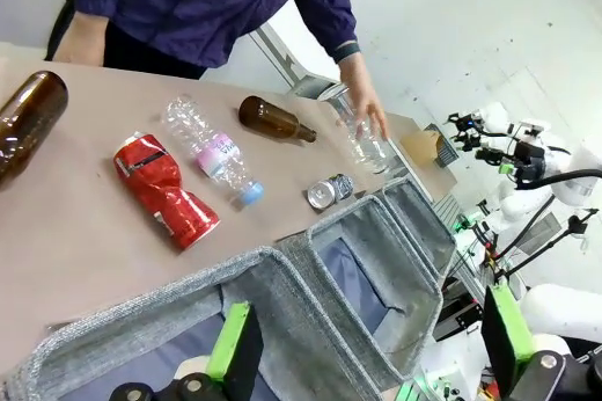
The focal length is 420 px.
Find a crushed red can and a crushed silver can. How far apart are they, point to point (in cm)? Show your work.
Crushed red can: pixel (146, 168), depth ≈ 40.1 cm
Crushed silver can: pixel (324, 194), depth ≈ 73.2 cm
Offset in the image plane ≈ 18.7 cm
Depth offset = 73.2 − 40.1 = 33.1 cm
Total distance = √(offset in the image plane² + depth offset²) = √(18.7² + 33.1²) = 38.0 cm
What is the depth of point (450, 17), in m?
3.60
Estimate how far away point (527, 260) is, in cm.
255.6
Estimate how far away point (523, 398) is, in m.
0.08
